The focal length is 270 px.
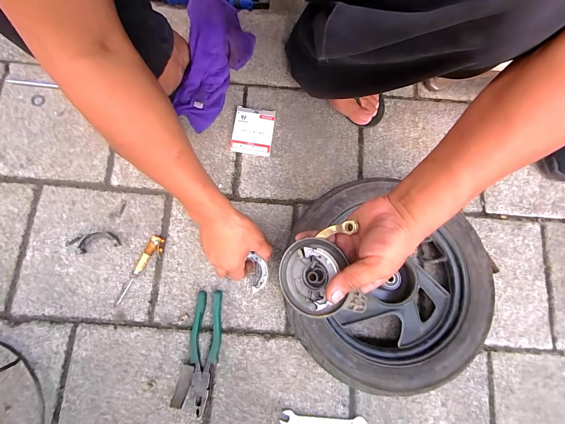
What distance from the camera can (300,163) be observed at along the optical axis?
55.3 centimetres

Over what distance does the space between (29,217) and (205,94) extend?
0.41 m

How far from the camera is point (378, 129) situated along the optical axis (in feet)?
1.86

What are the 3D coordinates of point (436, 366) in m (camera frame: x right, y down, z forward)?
(0.230, 0.230, 0.403)

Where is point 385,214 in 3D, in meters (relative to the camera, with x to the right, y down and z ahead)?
(0.118, 0.002, 0.309)

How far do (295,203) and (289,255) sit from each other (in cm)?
18.3

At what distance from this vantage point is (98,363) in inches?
18.19

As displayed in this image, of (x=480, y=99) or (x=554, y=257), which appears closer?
(x=480, y=99)

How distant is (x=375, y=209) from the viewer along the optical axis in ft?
1.07

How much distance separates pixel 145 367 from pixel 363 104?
2.074ft

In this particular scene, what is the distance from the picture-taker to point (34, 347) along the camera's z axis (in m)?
0.46

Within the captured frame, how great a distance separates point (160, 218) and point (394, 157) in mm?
488

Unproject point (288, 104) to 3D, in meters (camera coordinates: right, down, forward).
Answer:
(0.012, -0.231, 0.578)

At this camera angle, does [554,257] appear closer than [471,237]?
No

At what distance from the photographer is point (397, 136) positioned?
571 mm

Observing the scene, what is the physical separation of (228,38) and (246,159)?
0.24m

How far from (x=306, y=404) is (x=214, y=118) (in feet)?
1.86

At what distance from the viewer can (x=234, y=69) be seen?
22.91 inches

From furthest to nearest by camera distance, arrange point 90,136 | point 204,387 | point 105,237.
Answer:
point 90,136
point 105,237
point 204,387

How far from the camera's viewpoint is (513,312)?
1.634 feet

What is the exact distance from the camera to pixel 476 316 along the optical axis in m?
0.43

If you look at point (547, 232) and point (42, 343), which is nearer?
point (42, 343)

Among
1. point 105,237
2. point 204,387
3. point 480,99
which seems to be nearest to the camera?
point 480,99
